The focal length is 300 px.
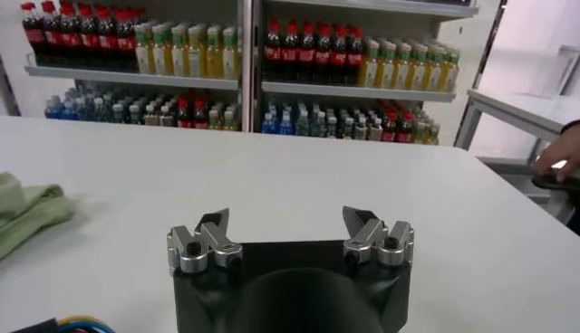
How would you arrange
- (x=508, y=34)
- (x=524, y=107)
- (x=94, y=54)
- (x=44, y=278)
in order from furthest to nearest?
(x=508, y=34) → (x=94, y=54) → (x=524, y=107) → (x=44, y=278)

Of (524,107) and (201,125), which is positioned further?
(201,125)

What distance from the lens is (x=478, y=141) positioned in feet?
7.08

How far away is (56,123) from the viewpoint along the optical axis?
0.54 meters

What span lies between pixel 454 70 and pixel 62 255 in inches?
59.07

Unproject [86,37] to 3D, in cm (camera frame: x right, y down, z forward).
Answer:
(-85.3, -54.6, 122.7)

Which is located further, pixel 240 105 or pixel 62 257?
pixel 240 105

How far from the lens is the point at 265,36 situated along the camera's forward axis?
124.9 centimetres

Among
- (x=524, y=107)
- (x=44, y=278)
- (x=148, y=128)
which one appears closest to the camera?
(x=44, y=278)

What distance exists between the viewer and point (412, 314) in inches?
9.59

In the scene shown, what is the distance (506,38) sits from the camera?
73.08 inches

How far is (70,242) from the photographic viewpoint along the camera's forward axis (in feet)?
0.94

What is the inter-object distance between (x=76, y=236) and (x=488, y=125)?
2.43 metres

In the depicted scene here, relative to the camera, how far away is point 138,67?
130.1cm

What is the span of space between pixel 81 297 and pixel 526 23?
8.076ft

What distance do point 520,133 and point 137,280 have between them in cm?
256.6

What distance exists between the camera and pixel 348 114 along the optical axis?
4.956 ft

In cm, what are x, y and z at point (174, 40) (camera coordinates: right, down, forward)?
(-50.0, -54.6, 125.6)

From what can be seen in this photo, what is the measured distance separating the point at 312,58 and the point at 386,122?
0.46 meters

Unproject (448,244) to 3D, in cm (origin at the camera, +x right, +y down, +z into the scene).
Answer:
(16.7, 8.1, 32.3)

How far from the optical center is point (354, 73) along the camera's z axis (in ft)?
4.43

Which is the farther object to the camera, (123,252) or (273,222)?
(273,222)

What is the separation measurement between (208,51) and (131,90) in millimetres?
539
